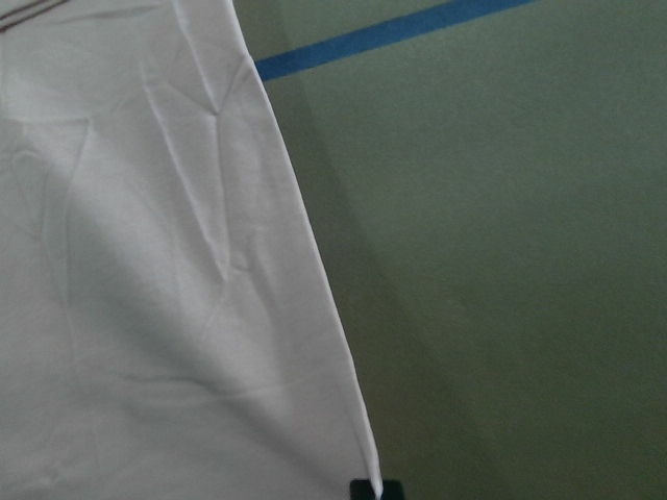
What is the distance between the camera and the point at (x=336, y=364)? Roughly is fine. Don't use digits.
Answer: eighteen centimetres
What's the length of the vector from the point at (x=336, y=364) to the point at (x=288, y=221)? Roughly is fine. Don't use digits.
Answer: six centimetres
What's the 3D distance the point at (x=247, y=332) to the point at (x=594, y=459)? Roughly is fine. Don't use digits.
Answer: thirteen centimetres
Estimate the distance that separates the point at (x=316, y=167) and the point at (x=529, y=213). Roughly is fine. Don't use digits.
Answer: eight centimetres
what is distance of the point at (x=316, y=167) to the camera
Roughly is fine. Don't use digits.
Answer: nineteen centimetres
Camera distance of the point at (x=247, y=332)? Roughly is fine. Don't use digits.
Answer: nineteen centimetres
